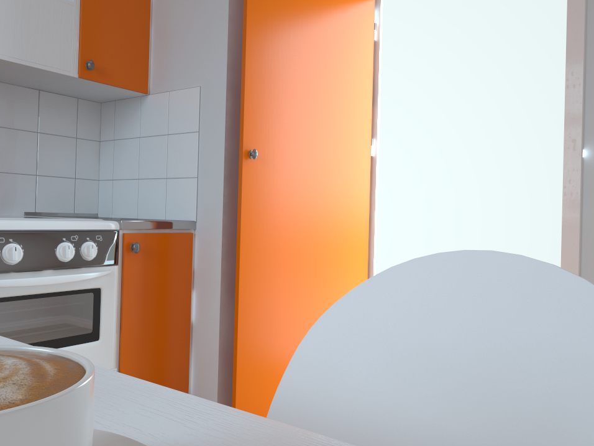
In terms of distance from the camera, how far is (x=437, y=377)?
449 millimetres

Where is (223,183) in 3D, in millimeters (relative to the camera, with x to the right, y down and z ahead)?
(-289, -154, 2153)

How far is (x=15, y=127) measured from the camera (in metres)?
2.29

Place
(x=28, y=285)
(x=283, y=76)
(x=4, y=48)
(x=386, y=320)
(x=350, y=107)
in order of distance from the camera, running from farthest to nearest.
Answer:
(x=350, y=107) → (x=283, y=76) → (x=4, y=48) → (x=28, y=285) → (x=386, y=320)

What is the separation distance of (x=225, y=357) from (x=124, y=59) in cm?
130

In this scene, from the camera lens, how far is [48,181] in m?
2.42

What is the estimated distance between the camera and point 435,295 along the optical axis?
48 cm

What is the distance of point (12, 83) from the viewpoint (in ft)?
7.38

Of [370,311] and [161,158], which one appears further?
[161,158]

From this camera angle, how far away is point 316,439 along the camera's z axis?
0.30 meters

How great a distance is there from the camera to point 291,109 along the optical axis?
7.48 feet

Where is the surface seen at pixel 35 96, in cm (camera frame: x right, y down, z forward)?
(-113, -55, 235)

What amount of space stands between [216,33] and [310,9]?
0.45 m

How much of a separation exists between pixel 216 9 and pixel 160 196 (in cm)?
81

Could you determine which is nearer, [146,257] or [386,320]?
[386,320]

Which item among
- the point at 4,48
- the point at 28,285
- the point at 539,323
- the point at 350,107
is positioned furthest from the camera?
the point at 350,107

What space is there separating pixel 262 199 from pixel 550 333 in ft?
5.97

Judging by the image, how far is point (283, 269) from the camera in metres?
2.27

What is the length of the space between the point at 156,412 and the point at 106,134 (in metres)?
2.45

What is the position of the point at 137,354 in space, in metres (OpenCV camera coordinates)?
(-0.59, 0.48, 2.02)

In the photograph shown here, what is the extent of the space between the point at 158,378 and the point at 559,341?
1940 mm

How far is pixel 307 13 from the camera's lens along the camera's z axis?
234 cm

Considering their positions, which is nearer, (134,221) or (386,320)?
(386,320)
